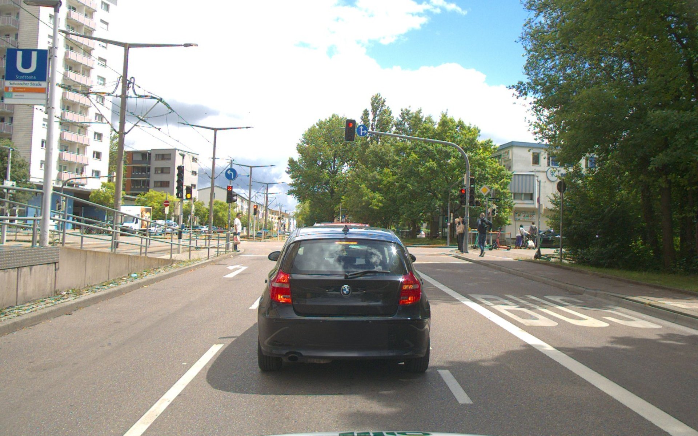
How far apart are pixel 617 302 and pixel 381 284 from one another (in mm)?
8270

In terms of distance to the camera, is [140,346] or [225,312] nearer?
[140,346]

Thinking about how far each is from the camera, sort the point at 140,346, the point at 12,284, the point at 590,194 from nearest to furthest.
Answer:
the point at 140,346 < the point at 12,284 < the point at 590,194

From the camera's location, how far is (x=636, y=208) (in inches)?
913

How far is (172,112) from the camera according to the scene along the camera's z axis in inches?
1225

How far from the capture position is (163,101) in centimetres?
2885

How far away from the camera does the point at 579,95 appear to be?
54.6ft

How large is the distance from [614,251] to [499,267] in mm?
3947

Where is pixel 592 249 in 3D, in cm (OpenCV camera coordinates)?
(823, 114, 2036)

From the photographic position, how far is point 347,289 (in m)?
5.25

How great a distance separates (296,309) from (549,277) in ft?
39.2

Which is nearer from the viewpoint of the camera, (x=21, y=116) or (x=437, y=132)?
(x=437, y=132)

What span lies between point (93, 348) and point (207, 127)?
47.3 m

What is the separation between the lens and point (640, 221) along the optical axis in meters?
23.6

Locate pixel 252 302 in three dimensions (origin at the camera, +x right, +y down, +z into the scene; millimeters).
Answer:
(-1882, 1533, 10752)

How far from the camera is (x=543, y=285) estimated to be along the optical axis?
14843 mm

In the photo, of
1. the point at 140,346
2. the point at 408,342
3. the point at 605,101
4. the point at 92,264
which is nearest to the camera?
the point at 408,342

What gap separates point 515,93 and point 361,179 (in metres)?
55.9

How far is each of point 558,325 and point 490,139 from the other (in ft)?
167

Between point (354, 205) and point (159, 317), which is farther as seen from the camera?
point (354, 205)

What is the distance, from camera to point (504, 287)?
47.0ft

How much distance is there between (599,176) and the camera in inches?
844

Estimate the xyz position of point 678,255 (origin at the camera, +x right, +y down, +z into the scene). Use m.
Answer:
(10.66, 1.29, 19.33)
